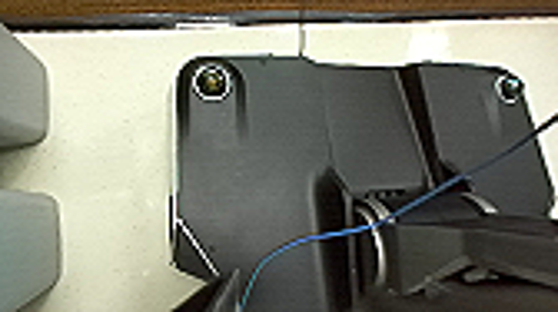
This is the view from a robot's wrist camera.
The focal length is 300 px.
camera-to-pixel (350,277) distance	40.0 centimetres
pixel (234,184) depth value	43.3 centimetres
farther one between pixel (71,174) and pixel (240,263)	pixel (71,174)
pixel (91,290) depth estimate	58.9 centimetres
